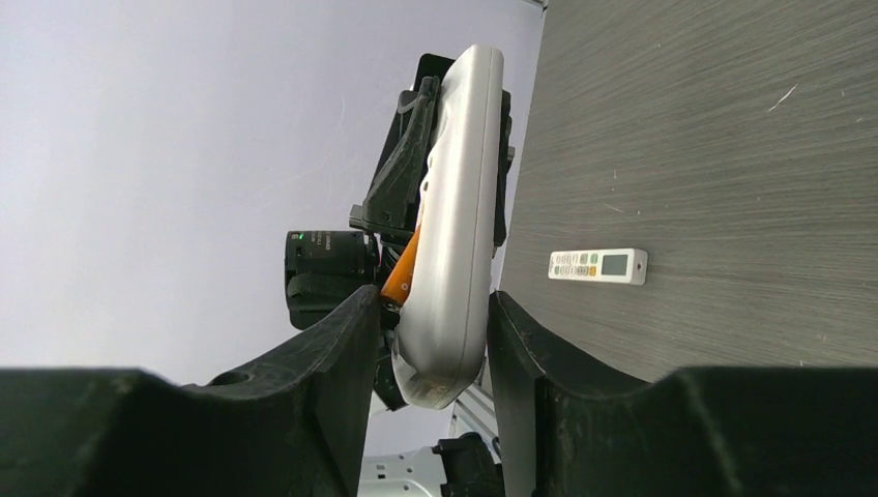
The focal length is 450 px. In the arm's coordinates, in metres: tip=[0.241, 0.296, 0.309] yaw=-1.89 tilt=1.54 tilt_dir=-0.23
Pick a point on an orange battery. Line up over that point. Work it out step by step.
Orange battery: at (402, 271)
Spot straight below the gripper: (432, 300)
Offset right in the picture ≈ 0.003 m
Offset up in the picture ≈ 0.006 m
Picture right, in the arm's axes = (cos(yaw), sin(yaw)) = (cos(-1.89), sin(-1.89)) = (-0.314, -0.949)
Picture up, in the arm's axes = (-sin(yaw), cos(yaw)) = (0.949, -0.314)
Move = offset right × picture right + offset up × picture up = 0.003 × (-0.314, -0.949) + 0.006 × (0.949, -0.314) = (0.005, -0.005) m
New position = tip + move = (0.241, 0.296) + (0.005, -0.005) = (0.246, 0.291) m
Distance to move = √(0.005² + (-0.005)²) = 0.007 m
Lined up before moving (within 0.02 m)? 0.007 < 0.02, so yes
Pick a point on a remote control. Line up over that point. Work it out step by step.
Remote control: at (456, 207)
Spot straight below the gripper: (432, 300)
Offset right in the picture ≈ 0.031 m
Offset up in the picture ≈ 0.014 m
Picture right, in the arm's axes = (cos(yaw), sin(yaw)) = (cos(-1.89), sin(-1.89)) = (-0.314, -0.949)
Picture up, in the arm's axes = (-sin(yaw), cos(yaw)) = (0.949, -0.314)
Move = offset right × picture right + offset up × picture up = 0.031 × (-0.314, -0.949) + 0.014 × (0.949, -0.314) = (0.004, -0.034) m
New position = tip + move = (0.241, 0.296) + (0.004, -0.034) = (0.245, 0.262) m
Distance to move = √(0.004² + (-0.034)²) = 0.034 m
Lined up before moving (within 0.02 m)? 0.034 ≥ 0.02, so no
